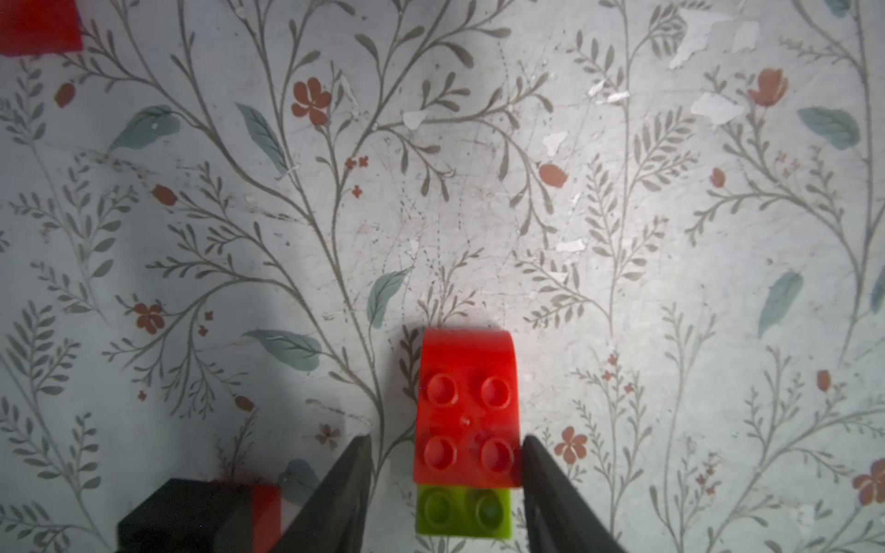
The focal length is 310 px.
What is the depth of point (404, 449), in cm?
13.0
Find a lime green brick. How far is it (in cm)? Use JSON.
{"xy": [463, 509], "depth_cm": 9.4}
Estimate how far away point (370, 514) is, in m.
0.134
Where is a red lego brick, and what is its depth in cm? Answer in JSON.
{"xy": [467, 407], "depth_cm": 9.5}
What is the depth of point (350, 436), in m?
0.130
